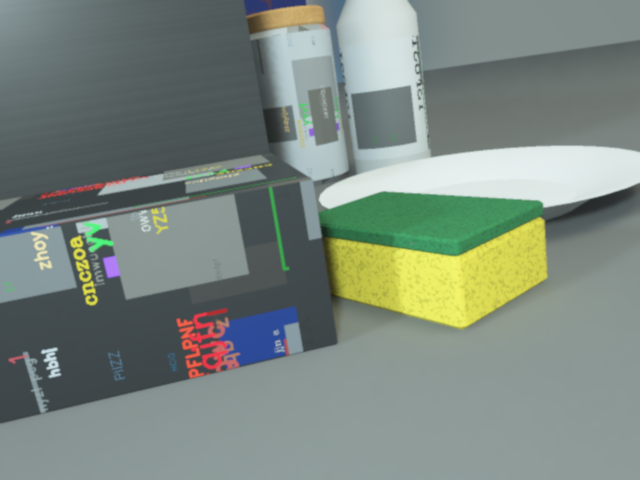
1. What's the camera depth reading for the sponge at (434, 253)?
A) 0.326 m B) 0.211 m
B
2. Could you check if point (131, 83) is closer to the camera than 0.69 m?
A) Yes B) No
A
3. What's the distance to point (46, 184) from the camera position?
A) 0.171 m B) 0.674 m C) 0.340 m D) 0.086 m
C
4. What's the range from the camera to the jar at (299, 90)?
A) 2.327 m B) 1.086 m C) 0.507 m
C
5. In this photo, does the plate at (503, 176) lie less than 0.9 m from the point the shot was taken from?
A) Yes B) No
A
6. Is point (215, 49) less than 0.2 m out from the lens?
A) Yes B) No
B
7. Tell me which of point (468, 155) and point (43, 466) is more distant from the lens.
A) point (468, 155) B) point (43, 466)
A
